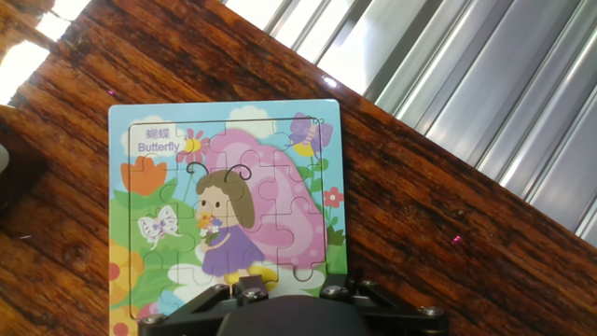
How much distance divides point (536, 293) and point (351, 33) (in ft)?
0.684

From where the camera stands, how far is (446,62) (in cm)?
28.6

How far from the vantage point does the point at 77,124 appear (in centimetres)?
27.6

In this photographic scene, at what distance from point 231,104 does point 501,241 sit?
0.196 m

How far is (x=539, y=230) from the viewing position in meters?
0.275

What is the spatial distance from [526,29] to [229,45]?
202 millimetres

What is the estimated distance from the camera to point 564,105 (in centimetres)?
28.5

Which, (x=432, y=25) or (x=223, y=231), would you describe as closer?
(x=223, y=231)

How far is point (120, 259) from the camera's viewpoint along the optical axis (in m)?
0.265

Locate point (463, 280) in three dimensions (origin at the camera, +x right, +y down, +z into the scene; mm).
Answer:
(104, 75, 271)

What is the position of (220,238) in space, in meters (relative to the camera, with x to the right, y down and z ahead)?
(-0.051, 0.047, 0.266)

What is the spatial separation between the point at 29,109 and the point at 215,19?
5.32 inches

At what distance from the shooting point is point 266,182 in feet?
0.884

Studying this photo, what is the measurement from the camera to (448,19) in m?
0.289

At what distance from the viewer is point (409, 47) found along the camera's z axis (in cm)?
28.7

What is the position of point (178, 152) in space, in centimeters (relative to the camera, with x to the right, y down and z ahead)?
(-7.9, -0.7, 27.0)

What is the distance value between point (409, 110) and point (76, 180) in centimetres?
22.2

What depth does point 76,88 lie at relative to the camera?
10.92 inches

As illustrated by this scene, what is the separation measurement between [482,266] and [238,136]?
0.584ft
